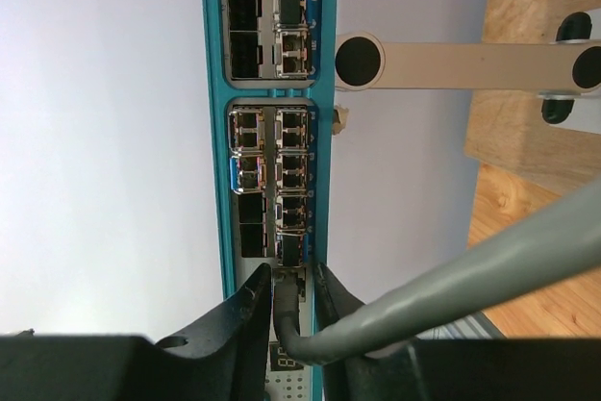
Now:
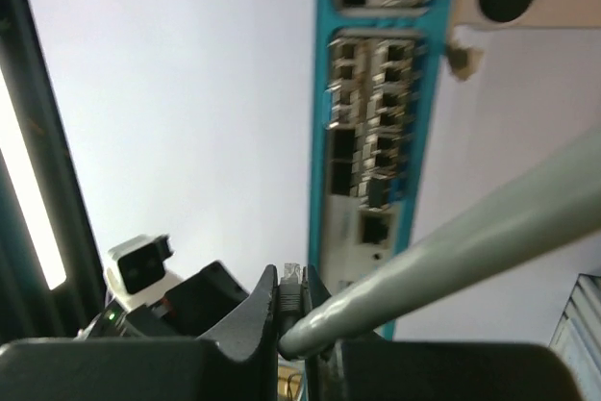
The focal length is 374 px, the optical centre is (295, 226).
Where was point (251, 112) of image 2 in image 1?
[120, 173]
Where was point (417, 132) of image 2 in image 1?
[318, 190]
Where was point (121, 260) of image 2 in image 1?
out of view
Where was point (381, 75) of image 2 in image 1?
[280, 141]
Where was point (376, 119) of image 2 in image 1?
[280, 182]
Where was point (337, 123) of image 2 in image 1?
[242, 188]
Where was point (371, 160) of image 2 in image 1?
[282, 219]
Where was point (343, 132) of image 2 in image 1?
[249, 196]
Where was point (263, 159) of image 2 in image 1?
[140, 220]
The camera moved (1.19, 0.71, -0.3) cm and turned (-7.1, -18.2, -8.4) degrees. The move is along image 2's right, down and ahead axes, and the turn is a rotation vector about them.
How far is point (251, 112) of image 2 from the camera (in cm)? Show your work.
Match in image 1: (120, 173)
Lens distortion: small
With the camera's turn undone = (120, 173) rotated by (7.1, 18.2, 8.4) degrees = (259, 116)
Shift in x = 259 - 251 = 8 px, too small to triangulate
Depth ≈ 60.1 cm
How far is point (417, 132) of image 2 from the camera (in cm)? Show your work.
Match in image 1: (318, 190)
Lens distortion: small
With the camera's turn undone = (318, 190) rotated by (7.1, 18.2, 8.4) degrees = (455, 151)
Shift in x = 455 - 417 = 38 px
Pixels from centre = 455 - 295 = 160 px
Depth = (focal length × move right - pixels from centre × move ahead) / shift = (374 × 1.19 - 160 × (-0.3)) / 38 = (445.06 - (-48)) / 38 = 493.06 / 38 = 13.0 cm
